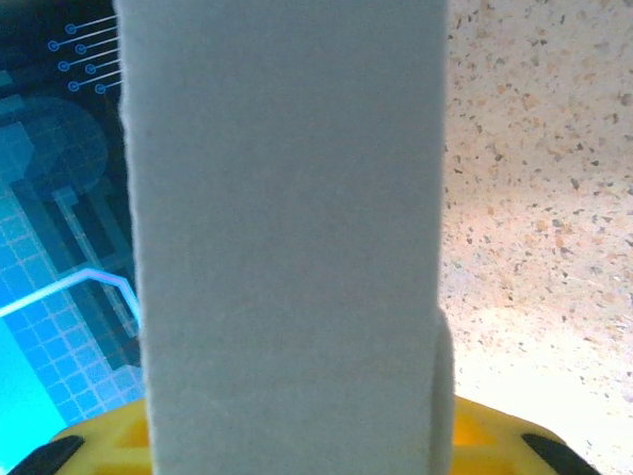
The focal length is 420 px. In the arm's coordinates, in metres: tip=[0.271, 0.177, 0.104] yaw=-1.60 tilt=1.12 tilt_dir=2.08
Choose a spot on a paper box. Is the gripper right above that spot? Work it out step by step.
Paper box: pixel (282, 243)
Spot straight below the gripper: (585, 220)
Gap right in the picture ≈ -0.004 m
Gap up in the picture ≈ 0.053 m, after correcting for the viewing angle (in raw pixels, the point is below the landing spot)
Picture right, in the arm's axes = (cos(yaw), sin(yaw)) = (cos(-1.60), sin(-1.60)) = (-0.029, -1.000)
Picture up, in the arm's axes = (-sin(yaw), cos(yaw)) = (1.000, -0.029)
Move = gap right × picture right + gap up × picture up = -0.004 × (-0.029, -1.000) + 0.053 × (1.000, -0.029) = (0.053, 0.002) m
Target = tip + move = (0.271, 0.177) + (0.053, 0.002) = (0.324, 0.179) m
Distance to move = √(0.053² + 0.002²) = 0.053 m
Lined up (within 0.02 m)? 0.053 ≥ 0.02, so no
